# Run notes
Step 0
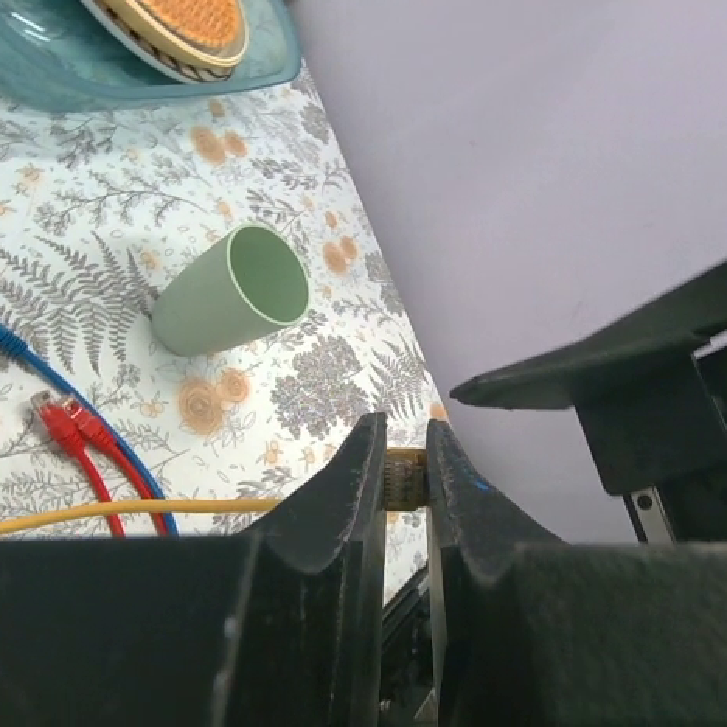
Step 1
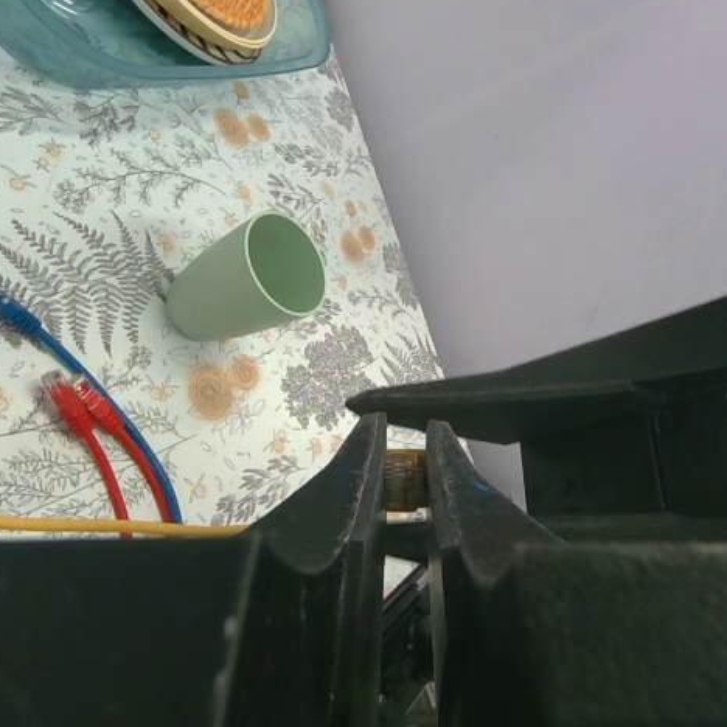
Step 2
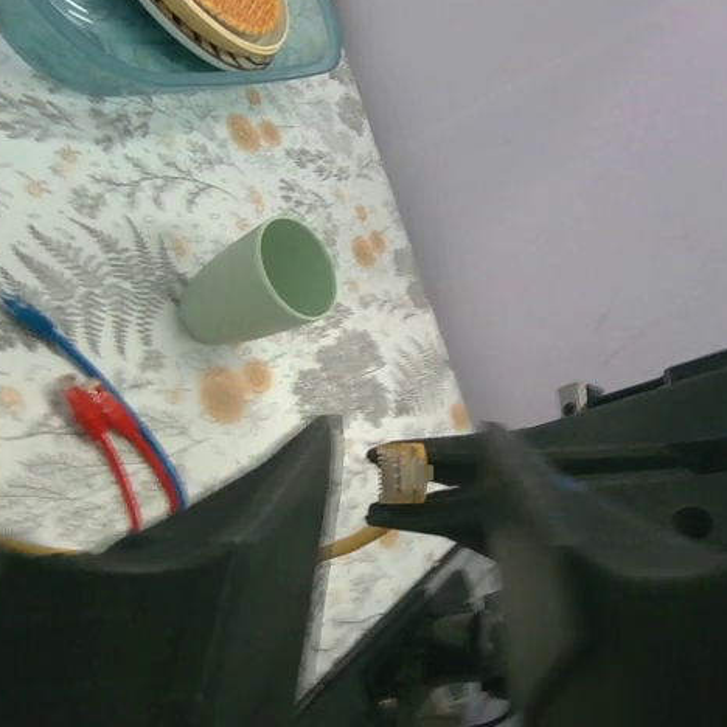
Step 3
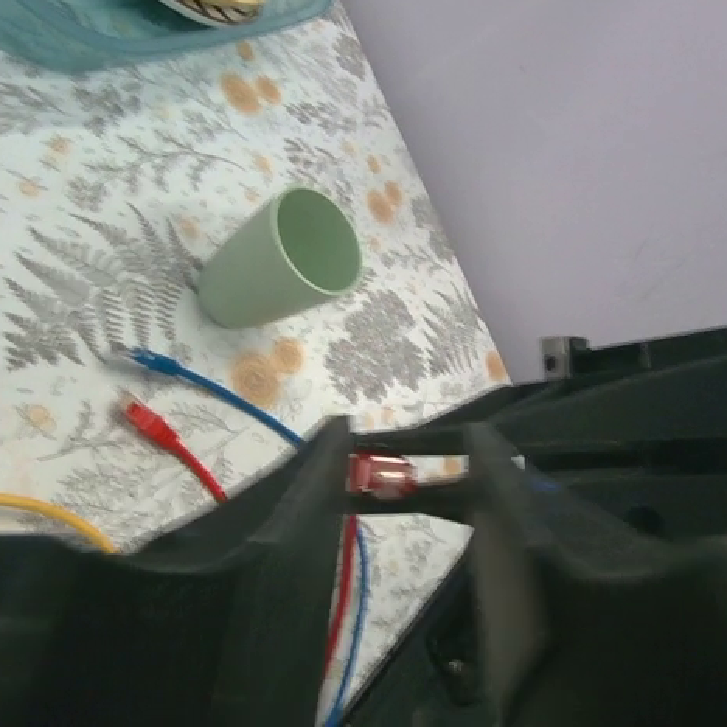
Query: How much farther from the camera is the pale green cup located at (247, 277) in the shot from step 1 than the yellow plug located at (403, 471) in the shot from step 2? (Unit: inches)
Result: 9.4 inches
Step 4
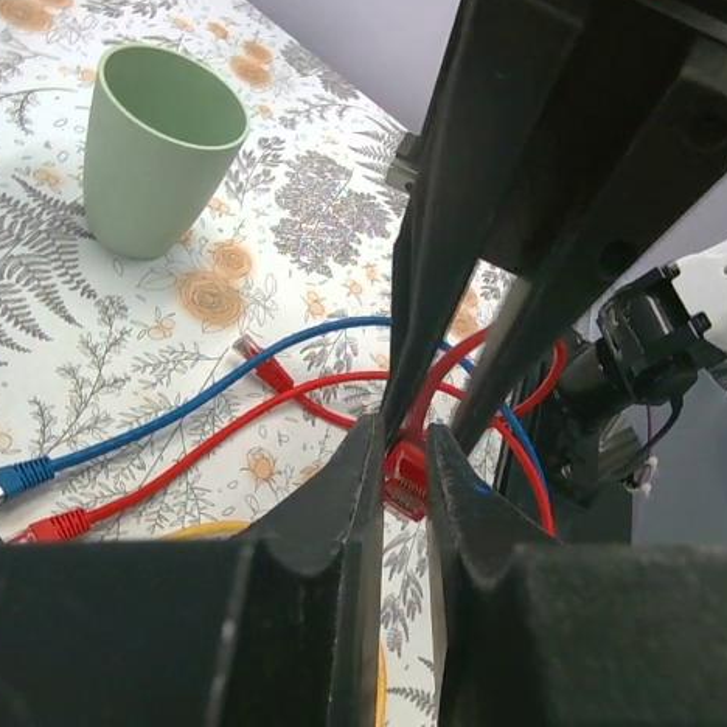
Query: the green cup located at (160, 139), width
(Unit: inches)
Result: 2.9 inches
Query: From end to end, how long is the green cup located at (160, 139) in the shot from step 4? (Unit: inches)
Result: 4.7 inches
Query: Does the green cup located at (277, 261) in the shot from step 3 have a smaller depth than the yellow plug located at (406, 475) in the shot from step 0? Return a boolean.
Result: False
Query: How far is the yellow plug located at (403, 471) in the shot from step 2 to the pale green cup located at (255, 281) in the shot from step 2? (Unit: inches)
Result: 10.8 inches
